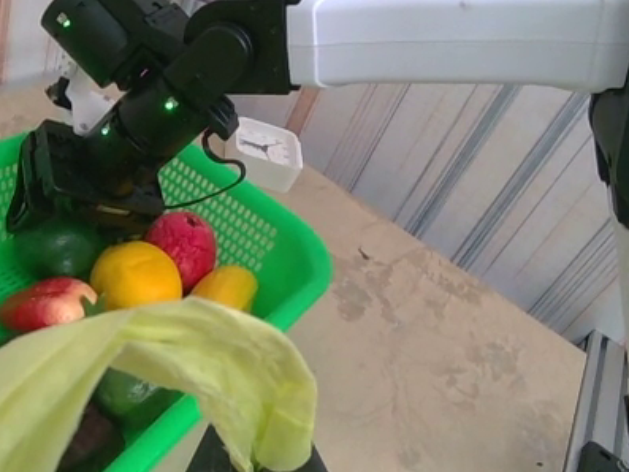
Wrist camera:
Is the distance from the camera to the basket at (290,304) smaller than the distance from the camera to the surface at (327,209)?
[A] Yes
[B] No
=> A
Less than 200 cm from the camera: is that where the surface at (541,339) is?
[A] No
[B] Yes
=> B
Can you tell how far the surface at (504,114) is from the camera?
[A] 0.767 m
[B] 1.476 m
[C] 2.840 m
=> A
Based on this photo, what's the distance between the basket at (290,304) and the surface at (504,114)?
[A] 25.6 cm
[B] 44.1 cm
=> B
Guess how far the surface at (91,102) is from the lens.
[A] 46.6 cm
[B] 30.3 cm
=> A
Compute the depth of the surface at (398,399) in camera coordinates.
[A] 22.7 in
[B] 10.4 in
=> A
